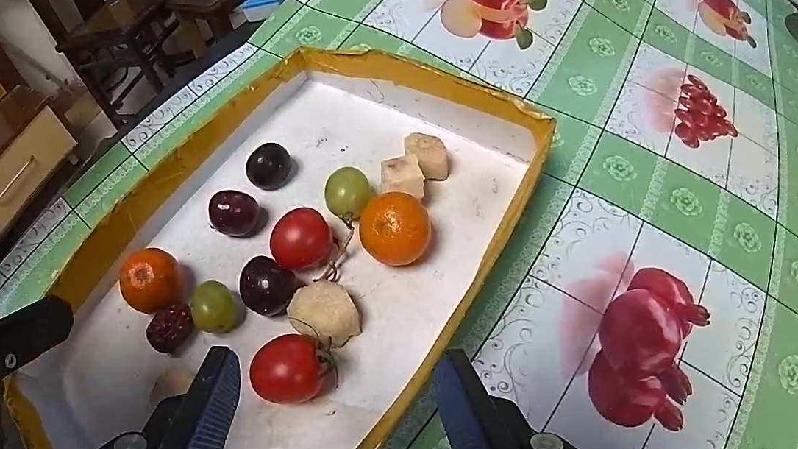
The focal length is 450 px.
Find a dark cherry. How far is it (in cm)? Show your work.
Pixel: (234, 213)
Opposite edges: (208, 213), (260, 213)
Size in the image = 260 - 208 = 52 px
Real size ~ 3.0 cm
Distance from the camera = focal length * real size / size in the image = 450 * 3.0 / 52 = 26.0 cm
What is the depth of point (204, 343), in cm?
22.8
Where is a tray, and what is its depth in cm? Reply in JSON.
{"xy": [336, 110], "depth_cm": 30.0}
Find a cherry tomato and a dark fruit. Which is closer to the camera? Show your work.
Cherry tomato: at (291, 369), depth ~ 18.6 cm
Dark fruit: at (271, 163), depth ~ 26.1 cm
Compare the depths: 18.6 < 26.1
Closer to the camera: cherry tomato
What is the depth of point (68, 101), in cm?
168.7
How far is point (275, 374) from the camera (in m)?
0.186
